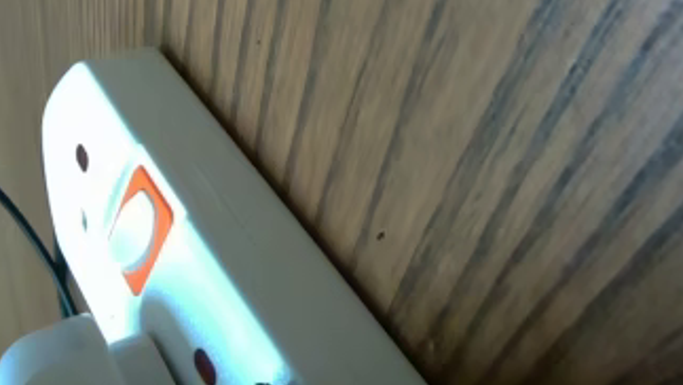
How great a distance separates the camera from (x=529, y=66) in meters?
0.075

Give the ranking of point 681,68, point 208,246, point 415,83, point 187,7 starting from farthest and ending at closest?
point 187,7 → point 208,246 → point 415,83 → point 681,68

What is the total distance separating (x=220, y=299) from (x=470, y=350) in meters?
0.038

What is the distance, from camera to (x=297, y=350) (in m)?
0.101

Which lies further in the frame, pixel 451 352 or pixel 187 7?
pixel 187 7

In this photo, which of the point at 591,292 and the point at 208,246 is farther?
the point at 208,246

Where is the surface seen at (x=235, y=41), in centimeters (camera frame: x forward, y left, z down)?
(12.2, 1.9, -2.7)

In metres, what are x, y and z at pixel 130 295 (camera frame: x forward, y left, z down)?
(0.127, 0.041, 0.020)

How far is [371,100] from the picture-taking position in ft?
0.317

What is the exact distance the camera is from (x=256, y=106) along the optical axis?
0.123 m

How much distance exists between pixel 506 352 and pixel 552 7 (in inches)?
1.68

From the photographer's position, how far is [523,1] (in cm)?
7.3

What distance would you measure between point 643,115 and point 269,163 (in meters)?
0.071

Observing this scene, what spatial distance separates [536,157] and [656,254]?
0.051 ft

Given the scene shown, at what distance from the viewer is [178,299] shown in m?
0.115

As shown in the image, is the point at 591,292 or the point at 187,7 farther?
the point at 187,7

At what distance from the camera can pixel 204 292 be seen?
11.0 cm

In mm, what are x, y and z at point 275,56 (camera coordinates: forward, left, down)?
(113, 11, -22)

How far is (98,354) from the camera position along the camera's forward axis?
4.21 inches

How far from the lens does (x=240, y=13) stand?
0.119 m

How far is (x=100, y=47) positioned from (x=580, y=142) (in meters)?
0.148

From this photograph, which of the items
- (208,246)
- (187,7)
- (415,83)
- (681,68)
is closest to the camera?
(681,68)
